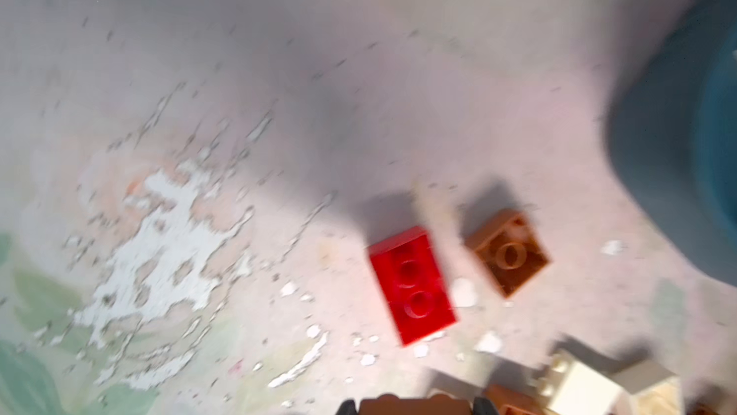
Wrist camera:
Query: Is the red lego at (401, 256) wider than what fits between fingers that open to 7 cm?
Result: no
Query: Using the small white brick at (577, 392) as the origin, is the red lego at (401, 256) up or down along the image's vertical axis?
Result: up
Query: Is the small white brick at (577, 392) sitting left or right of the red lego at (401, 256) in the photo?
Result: right
